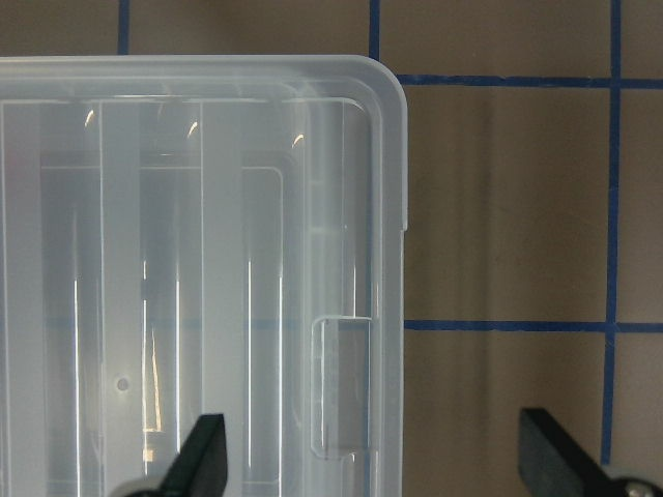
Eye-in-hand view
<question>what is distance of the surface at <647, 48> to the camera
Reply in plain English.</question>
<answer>Around 469 millimeters.</answer>
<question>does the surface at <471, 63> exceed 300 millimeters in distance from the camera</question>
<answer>Yes</answer>
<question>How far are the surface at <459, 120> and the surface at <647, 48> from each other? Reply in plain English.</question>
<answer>I'd say 199 millimeters.</answer>
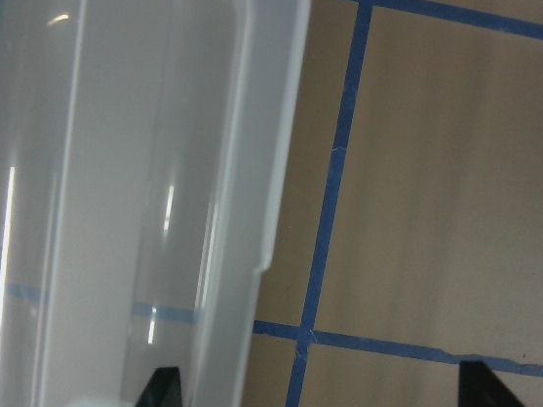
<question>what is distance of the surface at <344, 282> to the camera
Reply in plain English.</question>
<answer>Around 326 millimeters.</answer>
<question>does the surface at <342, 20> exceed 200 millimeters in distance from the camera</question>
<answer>Yes</answer>
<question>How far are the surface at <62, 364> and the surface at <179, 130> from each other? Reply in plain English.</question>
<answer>I'd say 189 millimeters.</answer>
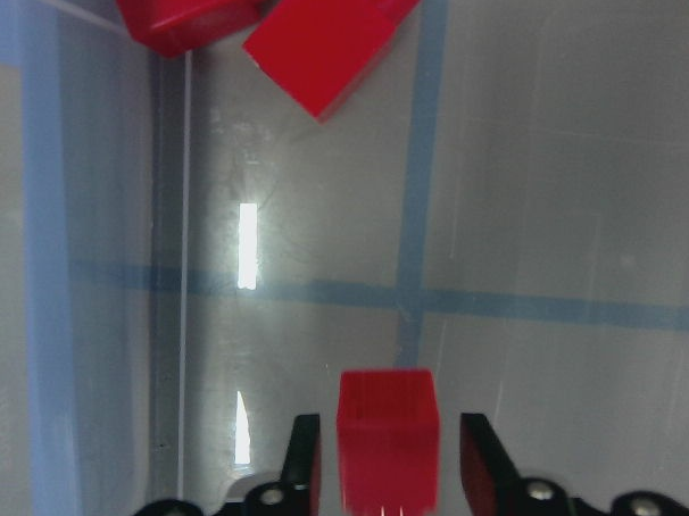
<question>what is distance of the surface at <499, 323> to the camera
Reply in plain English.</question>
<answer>Around 214 millimeters.</answer>
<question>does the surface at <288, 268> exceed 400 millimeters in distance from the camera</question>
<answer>No</answer>
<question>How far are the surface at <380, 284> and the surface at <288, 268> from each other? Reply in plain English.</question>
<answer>I'd say 37 millimeters.</answer>
